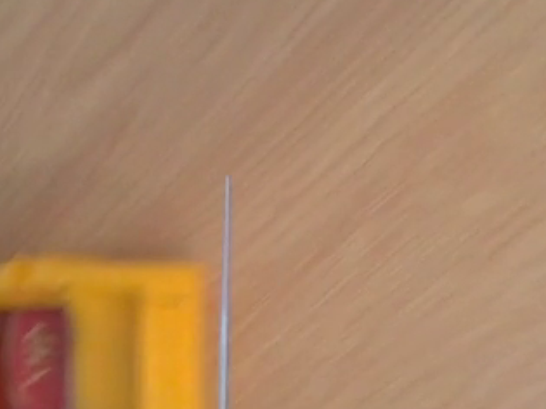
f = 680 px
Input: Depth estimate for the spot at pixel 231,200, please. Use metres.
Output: 0.323 m
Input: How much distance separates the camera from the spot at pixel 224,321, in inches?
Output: 12.4 in
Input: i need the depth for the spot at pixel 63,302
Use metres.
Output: 0.334 m
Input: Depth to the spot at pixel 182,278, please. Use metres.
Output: 0.290 m
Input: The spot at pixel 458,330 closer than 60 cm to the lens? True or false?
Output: true
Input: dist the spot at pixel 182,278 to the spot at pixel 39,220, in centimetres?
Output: 10.4 cm
